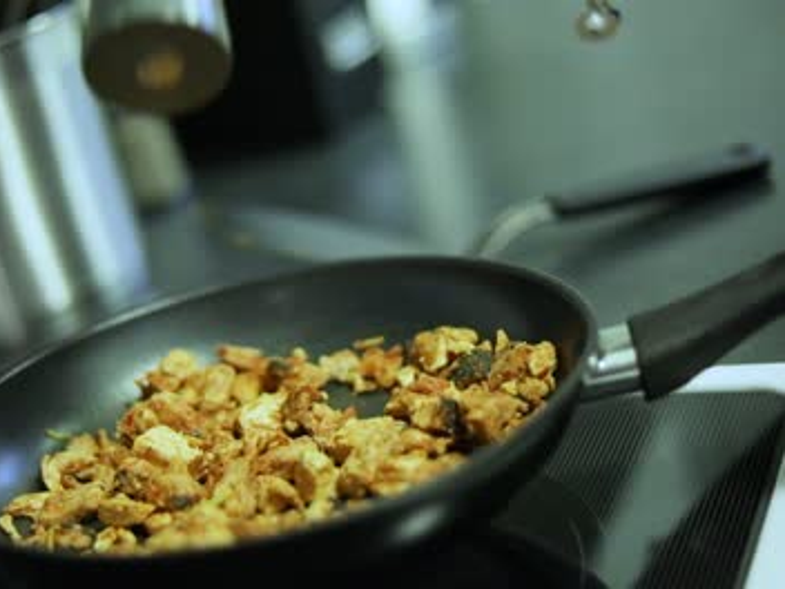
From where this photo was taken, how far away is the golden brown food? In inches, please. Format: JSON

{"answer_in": 32.3}

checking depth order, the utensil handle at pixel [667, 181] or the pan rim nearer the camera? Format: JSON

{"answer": "pan rim"}

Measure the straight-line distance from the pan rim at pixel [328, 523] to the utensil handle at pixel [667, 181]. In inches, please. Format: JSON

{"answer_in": 18.3}

